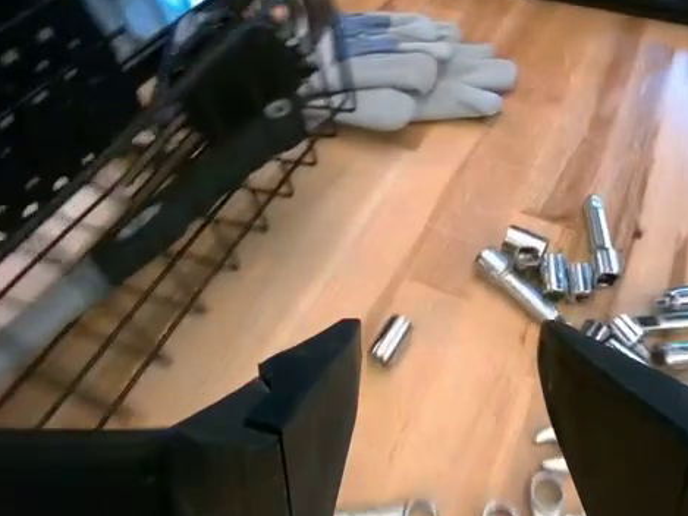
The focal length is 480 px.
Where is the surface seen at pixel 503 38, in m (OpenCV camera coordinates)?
(0.158, -0.216, 0.454)

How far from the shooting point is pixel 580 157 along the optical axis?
1.138 ft

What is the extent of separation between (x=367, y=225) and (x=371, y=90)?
0.123 meters

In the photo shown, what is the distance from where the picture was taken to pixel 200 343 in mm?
293

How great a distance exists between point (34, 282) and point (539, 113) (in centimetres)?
39.5

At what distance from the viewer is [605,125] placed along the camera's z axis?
0.365 metres

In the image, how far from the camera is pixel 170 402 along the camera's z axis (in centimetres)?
27.3

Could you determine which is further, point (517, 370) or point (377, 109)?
point (377, 109)

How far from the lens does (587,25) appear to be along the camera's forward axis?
454 mm

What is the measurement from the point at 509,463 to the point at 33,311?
247 mm

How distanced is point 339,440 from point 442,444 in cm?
17.0

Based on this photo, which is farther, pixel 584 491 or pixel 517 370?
pixel 517 370

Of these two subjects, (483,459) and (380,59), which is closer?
(483,459)

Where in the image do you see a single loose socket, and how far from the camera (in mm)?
(389, 339), 263 mm

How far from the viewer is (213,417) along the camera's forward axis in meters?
0.066

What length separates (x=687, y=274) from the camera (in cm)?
27.6

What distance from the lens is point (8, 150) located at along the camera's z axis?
311 mm

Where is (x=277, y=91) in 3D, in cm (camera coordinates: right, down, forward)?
(-3.9, -10.0, 29.2)
